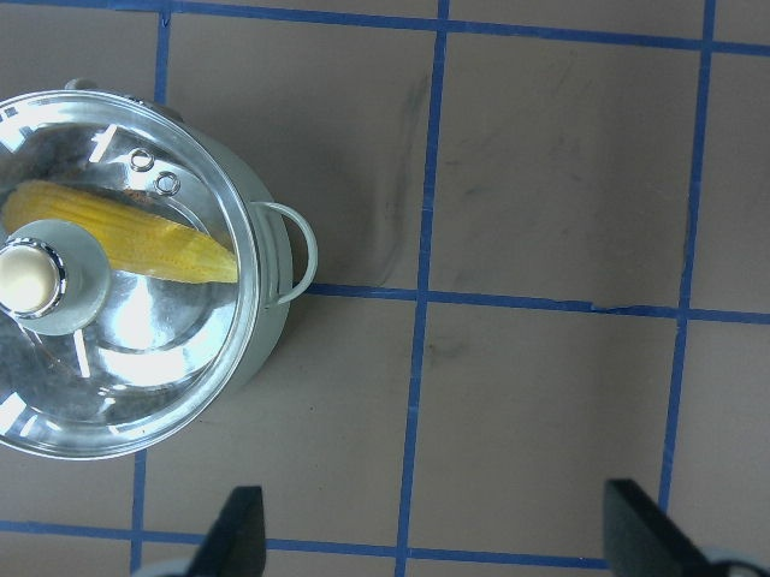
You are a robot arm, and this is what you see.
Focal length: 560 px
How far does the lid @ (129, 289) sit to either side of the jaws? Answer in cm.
Left: 21.1cm

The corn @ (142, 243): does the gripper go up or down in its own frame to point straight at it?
Up

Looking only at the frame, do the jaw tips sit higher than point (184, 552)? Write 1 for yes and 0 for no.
1

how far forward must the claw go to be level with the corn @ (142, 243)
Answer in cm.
25.0cm

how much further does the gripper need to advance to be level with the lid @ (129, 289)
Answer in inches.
10.7in

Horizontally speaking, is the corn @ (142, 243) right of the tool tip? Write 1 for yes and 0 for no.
0

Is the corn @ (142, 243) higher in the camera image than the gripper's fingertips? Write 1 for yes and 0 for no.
1

